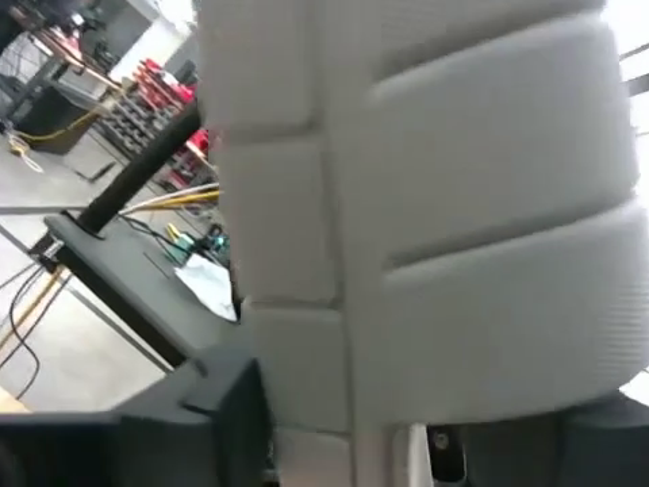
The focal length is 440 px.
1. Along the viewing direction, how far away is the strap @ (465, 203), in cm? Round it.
6 centimeters
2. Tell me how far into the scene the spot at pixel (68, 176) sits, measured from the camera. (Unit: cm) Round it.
383 centimeters
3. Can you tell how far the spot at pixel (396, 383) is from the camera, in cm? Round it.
7 centimeters
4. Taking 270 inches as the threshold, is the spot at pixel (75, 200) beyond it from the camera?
nope
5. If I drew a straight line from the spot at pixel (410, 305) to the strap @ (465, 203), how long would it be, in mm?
18 millimeters
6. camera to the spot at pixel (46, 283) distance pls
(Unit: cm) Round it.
95 centimeters
